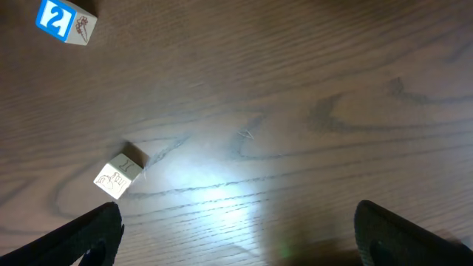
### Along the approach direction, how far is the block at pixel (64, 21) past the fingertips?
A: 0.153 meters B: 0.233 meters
A

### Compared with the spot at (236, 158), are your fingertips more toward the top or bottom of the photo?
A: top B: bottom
B

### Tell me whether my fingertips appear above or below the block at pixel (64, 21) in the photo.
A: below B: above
A

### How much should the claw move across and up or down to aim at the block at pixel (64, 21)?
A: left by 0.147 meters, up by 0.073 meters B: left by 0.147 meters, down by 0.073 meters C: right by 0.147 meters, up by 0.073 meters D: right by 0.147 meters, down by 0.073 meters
A

